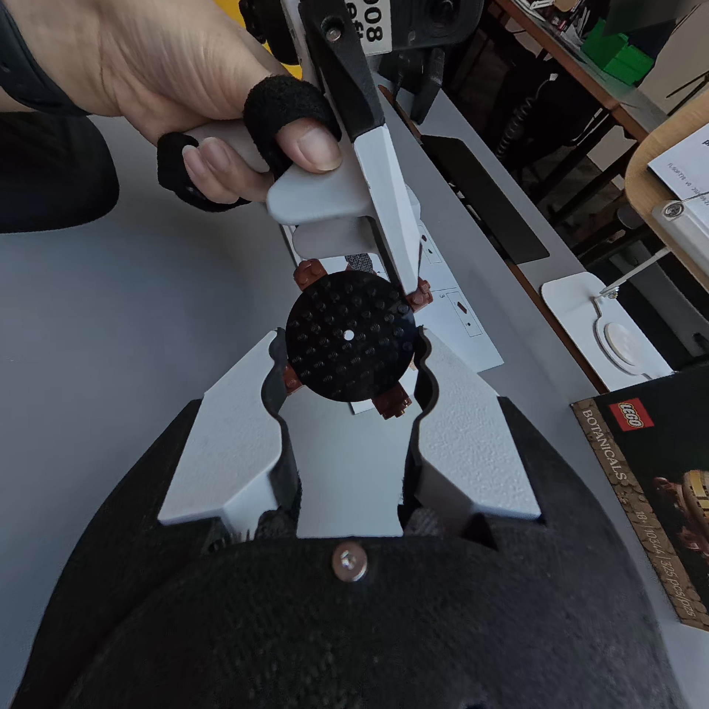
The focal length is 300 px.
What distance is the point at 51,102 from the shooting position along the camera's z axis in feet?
0.475

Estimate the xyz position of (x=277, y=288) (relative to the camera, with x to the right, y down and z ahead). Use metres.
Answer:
(-0.064, -0.054, 0.246)

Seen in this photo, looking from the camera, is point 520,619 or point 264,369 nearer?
point 520,619

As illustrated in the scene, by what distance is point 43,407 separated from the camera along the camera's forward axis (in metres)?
0.161

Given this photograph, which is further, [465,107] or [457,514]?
[465,107]

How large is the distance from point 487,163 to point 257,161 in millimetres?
498

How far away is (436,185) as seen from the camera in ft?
1.345

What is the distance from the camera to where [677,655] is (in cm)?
23.4

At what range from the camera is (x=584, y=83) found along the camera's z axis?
118.0cm

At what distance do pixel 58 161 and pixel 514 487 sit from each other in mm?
320

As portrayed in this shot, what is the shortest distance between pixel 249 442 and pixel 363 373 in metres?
0.073

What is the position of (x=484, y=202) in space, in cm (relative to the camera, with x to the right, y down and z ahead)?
(19.2, -22.5, 44.0)

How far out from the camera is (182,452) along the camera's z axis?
0.074 meters

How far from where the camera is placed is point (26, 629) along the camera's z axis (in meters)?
0.127

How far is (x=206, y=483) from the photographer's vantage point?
0.219ft

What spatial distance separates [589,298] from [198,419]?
516 millimetres

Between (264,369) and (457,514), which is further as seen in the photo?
(264,369)

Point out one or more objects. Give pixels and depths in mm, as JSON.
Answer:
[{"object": "black round plate", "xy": [349, 337], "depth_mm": 140}, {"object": "grey table", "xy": [134, 326], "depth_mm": 194}, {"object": "dark lego box", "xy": [652, 479], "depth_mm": 256}]
